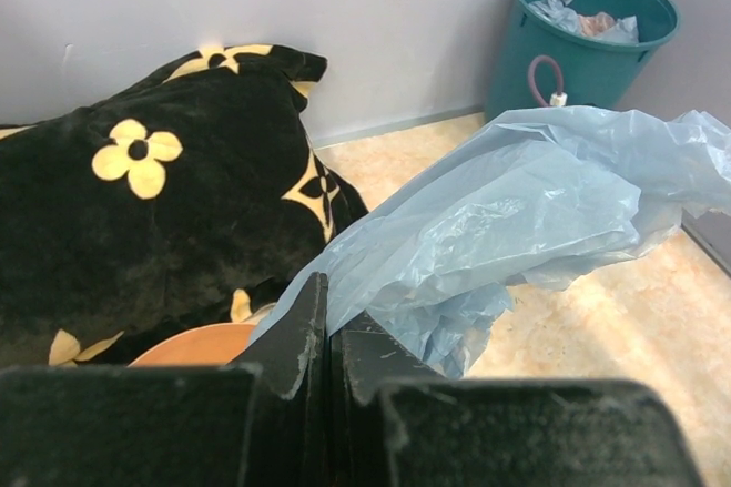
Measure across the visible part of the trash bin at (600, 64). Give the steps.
True size ≈ 20.4 cm
Edges: (506, 32), (641, 68)
Size in pixels = √((641 - 506)² + (68 - 32)²) = 140 px
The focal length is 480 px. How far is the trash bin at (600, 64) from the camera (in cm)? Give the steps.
Depth = focal length · true size / size in pixels = 480 · 20.4 / 140 = 69.9 cm
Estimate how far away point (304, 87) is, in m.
0.795
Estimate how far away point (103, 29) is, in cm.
63.8
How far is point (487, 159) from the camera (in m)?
0.142
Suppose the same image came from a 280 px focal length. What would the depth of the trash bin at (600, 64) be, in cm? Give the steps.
Depth = focal length · true size / size in pixels = 280 · 20.4 / 140 = 40.8 cm
